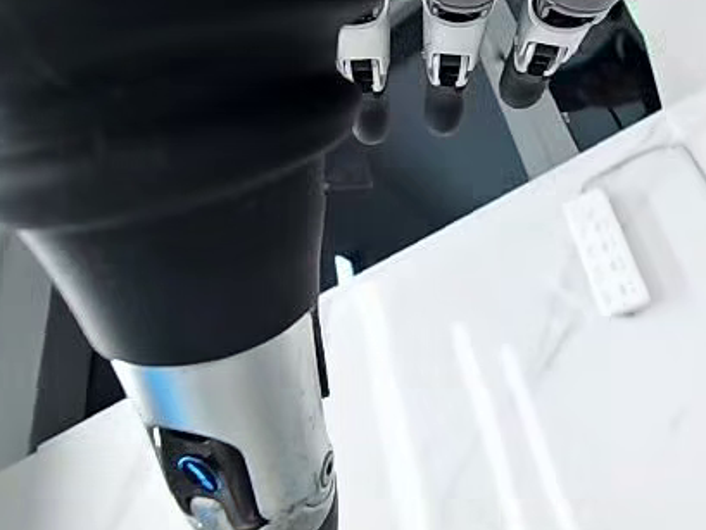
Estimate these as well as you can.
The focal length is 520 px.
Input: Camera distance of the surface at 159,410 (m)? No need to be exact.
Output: 0.07 m
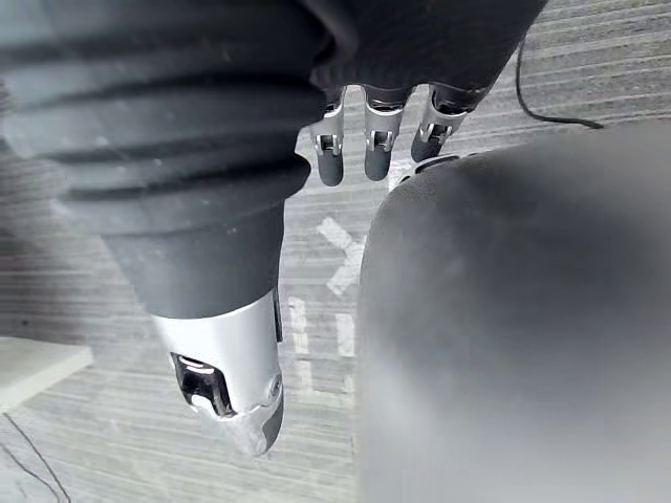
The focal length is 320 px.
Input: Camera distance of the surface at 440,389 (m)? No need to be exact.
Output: 0.07 m
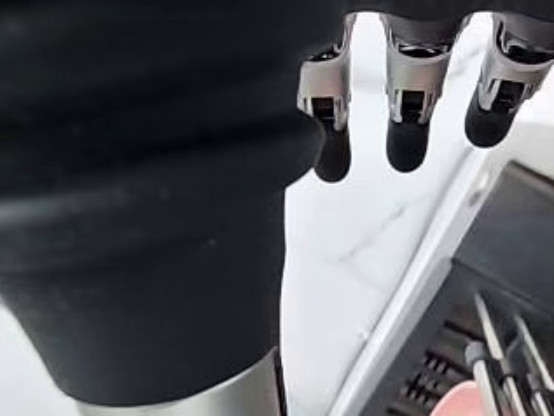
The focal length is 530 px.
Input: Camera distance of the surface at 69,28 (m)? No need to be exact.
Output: 0.05 m
